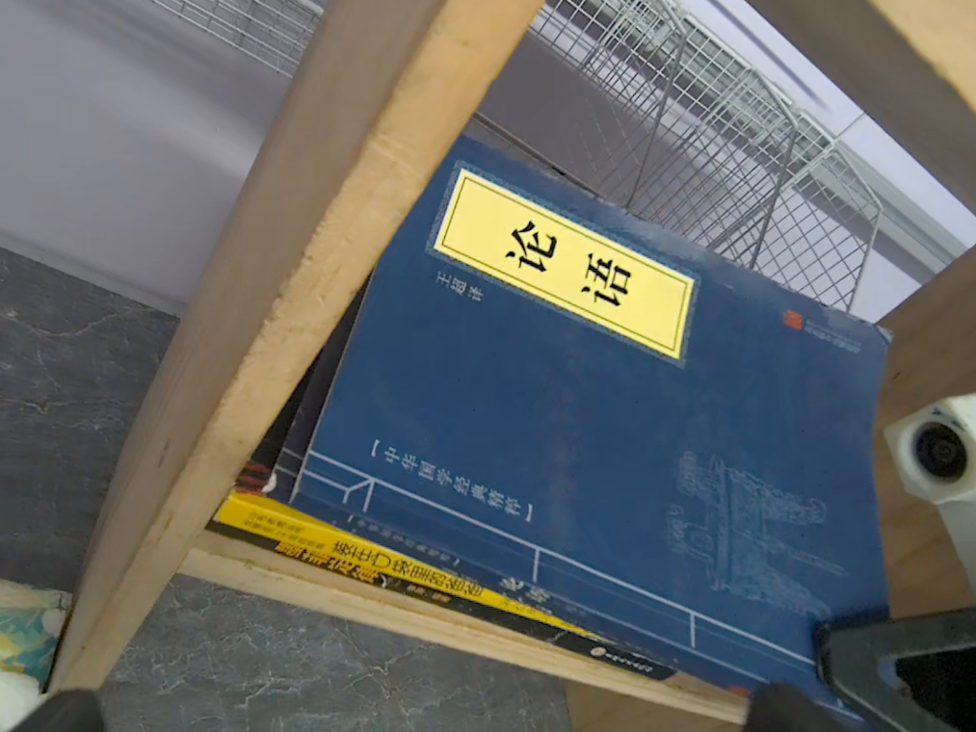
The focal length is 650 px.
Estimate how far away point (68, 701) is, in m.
0.088
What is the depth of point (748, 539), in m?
0.193
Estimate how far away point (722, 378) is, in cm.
21.0
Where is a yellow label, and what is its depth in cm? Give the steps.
Location: (499, 233)
Edge pixels: (447, 207), (687, 319)
Size in pixels = sqrt((687 - 447)**2 + (319 - 207)**2) = 265 px
Physical size ~ 8.6 cm
Distance from the camera = focal length * physical size / size in pixels = 650 * 8.6 / 265 = 21.1 cm
